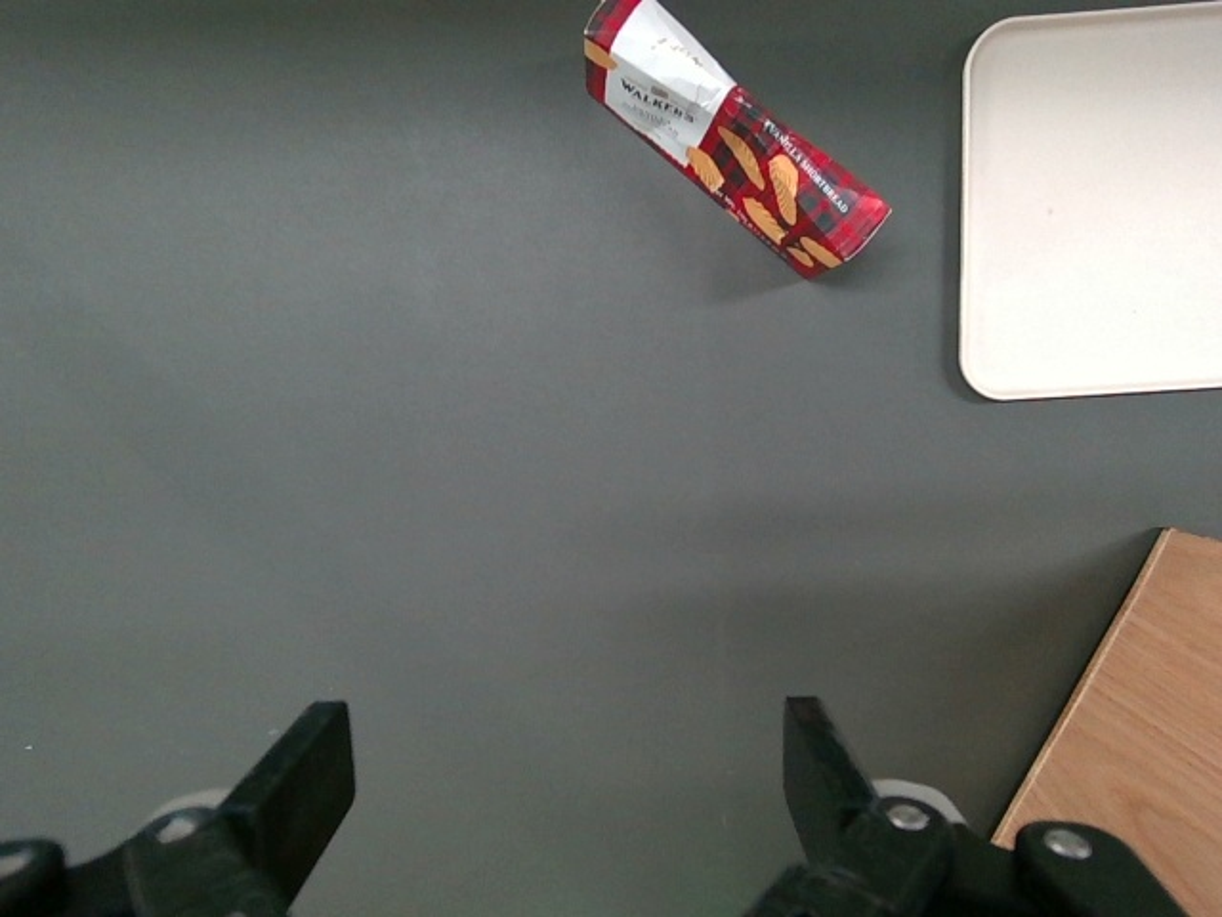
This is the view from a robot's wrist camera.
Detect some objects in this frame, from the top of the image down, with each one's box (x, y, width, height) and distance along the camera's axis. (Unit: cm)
1. red cookie box: [586, 0, 304, 277], 45.0 cm
2. white tray: [960, 2, 262, 397], 53.0 cm

